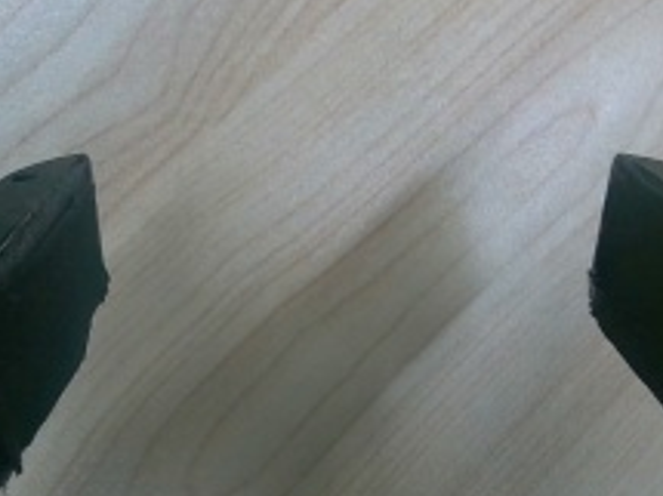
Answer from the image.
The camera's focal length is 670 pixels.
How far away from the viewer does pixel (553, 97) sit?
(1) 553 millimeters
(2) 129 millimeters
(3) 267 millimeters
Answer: (2) 129 millimeters
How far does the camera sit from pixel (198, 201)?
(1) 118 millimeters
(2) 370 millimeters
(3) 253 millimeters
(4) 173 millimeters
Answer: (1) 118 millimeters
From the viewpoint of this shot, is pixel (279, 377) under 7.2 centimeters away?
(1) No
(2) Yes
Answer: (1) No
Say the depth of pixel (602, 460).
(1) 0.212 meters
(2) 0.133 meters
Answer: (2) 0.133 meters
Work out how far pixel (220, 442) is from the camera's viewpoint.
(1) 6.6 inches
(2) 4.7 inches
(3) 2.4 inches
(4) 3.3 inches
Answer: (2) 4.7 inches
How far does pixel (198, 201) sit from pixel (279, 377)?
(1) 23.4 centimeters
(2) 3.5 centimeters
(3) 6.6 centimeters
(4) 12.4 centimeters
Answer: (2) 3.5 centimeters
